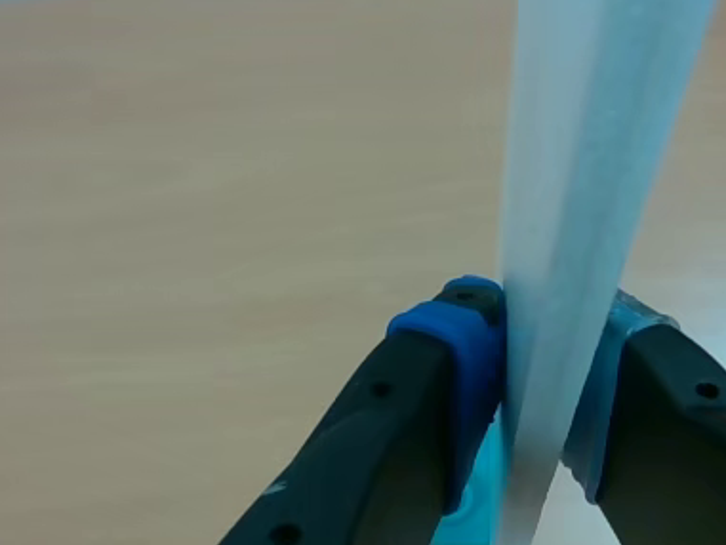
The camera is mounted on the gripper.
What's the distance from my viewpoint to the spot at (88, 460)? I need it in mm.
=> 279 millimetres
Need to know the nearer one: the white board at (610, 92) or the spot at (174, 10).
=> the white board at (610, 92)
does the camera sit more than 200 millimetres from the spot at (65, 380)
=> yep
